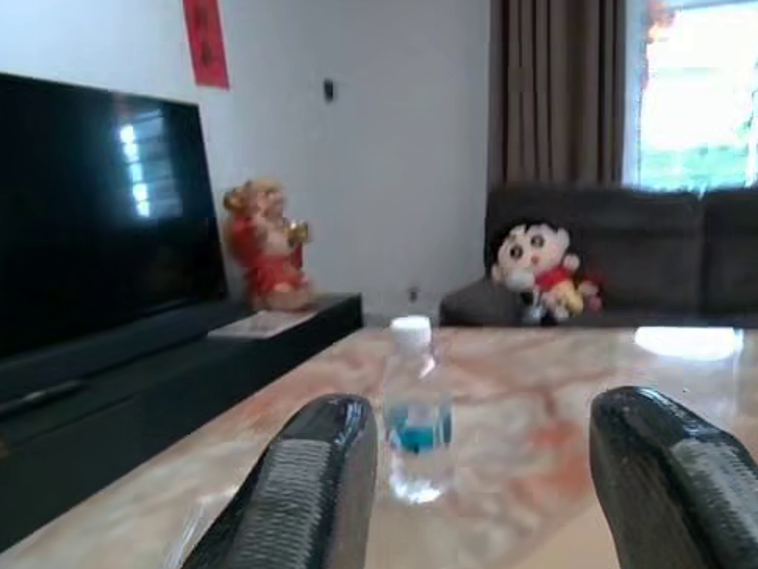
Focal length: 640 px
Operator: I'd like to know the width of the bottle. [centimeters]
Robot: 5.0 cm
Operator: The length of the bottle is what (centimeters)?
Robot: 14.1 cm
Operator: Find the distance between the bottle and the camera. [centimeters]
Robot: 46.5 cm
